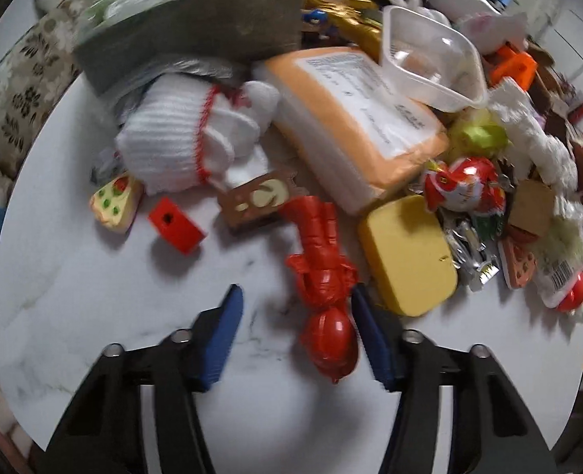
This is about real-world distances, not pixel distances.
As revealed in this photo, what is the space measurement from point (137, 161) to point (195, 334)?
0.095m

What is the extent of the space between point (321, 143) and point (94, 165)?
0.493 feet

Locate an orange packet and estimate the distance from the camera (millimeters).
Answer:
(357, 120), 111 millimeters

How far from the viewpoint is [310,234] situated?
0.111 meters

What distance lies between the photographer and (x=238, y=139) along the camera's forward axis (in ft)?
0.403

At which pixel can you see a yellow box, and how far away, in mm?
(408, 255), 117 mm

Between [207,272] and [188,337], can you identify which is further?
[207,272]

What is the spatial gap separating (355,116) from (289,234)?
0.241 feet

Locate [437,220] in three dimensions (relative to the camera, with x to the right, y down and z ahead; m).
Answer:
(0.083, -0.009, 0.122)

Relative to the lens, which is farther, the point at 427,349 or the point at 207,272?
the point at 207,272

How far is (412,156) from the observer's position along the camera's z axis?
0.111m

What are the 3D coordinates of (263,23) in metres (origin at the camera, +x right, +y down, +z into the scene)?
(-0.017, -0.121, 0.099)

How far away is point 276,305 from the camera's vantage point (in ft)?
0.418

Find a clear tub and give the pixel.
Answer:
[428,60]

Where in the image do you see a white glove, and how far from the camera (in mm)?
[177, 140], 107 mm

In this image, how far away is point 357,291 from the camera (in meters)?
0.106

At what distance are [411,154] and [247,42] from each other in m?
0.114

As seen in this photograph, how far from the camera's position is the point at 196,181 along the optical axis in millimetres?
128

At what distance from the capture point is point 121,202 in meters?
0.119

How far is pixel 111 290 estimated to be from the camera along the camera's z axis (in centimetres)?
12.1

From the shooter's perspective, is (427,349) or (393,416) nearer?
(427,349)
